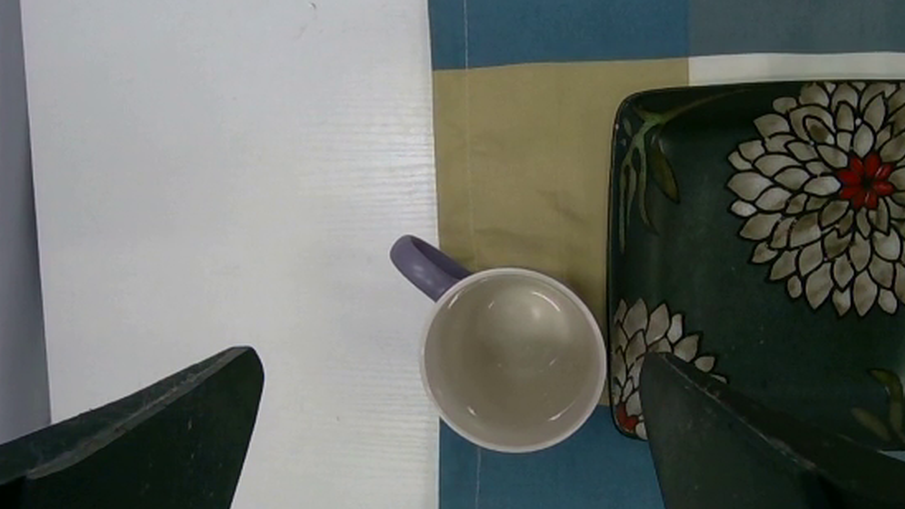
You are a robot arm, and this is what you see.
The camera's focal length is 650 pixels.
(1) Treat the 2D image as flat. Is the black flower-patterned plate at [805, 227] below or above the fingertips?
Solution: above
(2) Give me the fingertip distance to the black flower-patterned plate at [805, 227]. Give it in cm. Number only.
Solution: 27.6
